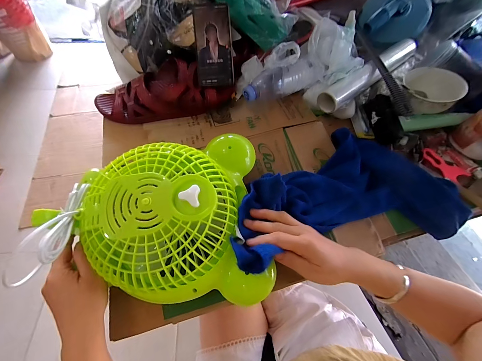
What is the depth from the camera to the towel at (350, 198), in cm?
37.0
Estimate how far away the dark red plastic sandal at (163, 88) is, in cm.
47.5
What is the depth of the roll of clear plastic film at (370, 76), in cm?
50.7
